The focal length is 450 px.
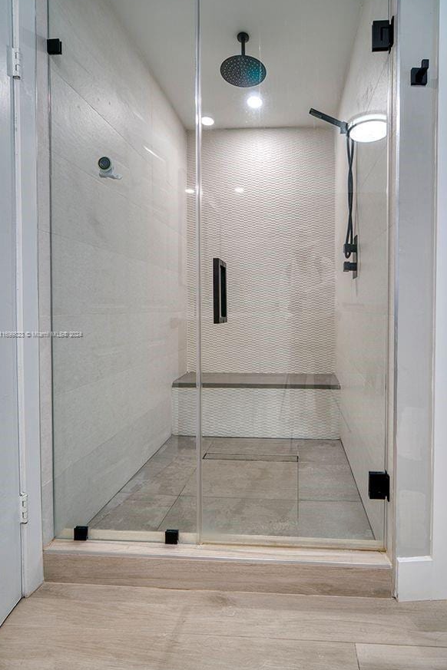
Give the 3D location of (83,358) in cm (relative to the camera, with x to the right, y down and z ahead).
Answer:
(-56, 9, 178)

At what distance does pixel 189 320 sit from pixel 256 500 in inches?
28.9

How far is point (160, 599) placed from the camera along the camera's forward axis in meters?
1.53

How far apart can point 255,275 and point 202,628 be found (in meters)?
1.18

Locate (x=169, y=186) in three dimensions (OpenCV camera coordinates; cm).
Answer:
(-21, -58, 173)

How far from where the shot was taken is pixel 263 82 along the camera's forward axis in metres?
1.63

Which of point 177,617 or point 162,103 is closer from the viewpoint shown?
point 177,617

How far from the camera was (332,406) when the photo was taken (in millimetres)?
1674

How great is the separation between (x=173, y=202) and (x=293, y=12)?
0.82 m

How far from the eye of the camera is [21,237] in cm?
153

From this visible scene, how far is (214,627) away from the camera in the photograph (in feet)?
4.53

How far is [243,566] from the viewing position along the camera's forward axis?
1577 mm

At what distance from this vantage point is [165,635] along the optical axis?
1348 mm

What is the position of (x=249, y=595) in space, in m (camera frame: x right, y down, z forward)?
(0.09, 0.90, 1.55)

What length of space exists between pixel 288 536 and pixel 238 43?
1819mm

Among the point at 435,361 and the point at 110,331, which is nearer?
the point at 435,361

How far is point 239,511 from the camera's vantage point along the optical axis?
5.57 ft

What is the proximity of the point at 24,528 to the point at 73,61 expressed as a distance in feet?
5.73

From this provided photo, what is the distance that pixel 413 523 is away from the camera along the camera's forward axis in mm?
1492

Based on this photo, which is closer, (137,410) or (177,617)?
(177,617)

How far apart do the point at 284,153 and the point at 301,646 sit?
5.28ft
